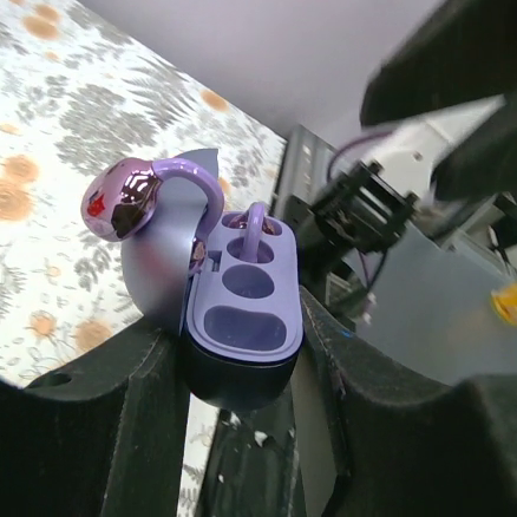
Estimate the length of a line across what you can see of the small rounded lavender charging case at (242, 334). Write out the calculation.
Real size ≈ 5.0 cm
Opposite edges: (231, 409), (260, 219)
Size in the image = √((260 − 231)² + (409 − 219)²) = 192 px
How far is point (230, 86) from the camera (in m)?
0.724
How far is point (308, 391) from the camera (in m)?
0.094
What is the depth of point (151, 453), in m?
0.080
